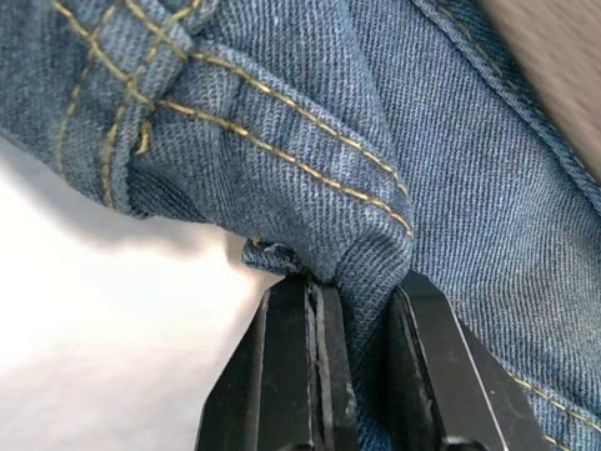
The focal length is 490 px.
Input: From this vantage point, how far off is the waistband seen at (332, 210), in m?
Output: 0.075 m
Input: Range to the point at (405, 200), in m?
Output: 0.085 m
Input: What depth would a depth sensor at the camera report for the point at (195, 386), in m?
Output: 0.095 m
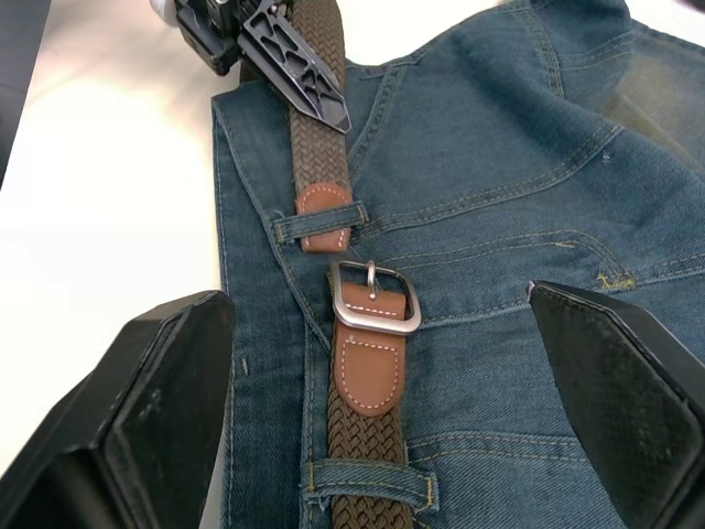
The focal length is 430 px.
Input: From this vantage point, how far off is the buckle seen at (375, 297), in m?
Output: 0.190 m
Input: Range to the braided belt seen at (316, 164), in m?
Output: 0.230 m
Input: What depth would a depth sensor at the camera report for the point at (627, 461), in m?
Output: 0.068 m
